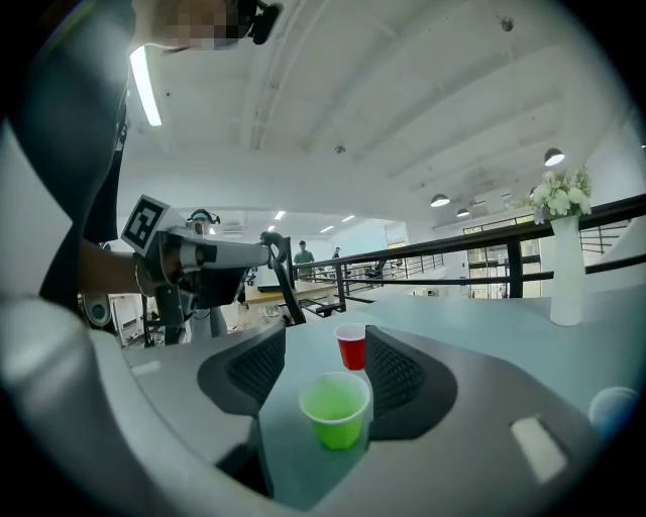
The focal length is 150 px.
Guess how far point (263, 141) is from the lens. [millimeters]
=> roughly 2511 millimeters
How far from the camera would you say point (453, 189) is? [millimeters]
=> roughly 4331 millimeters
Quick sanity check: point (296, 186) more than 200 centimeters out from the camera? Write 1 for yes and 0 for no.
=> 1
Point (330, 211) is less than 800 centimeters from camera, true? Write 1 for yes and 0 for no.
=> 1
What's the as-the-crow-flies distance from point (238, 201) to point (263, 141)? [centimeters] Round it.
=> roughly 130 centimeters
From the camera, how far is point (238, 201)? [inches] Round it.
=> roughly 102 inches
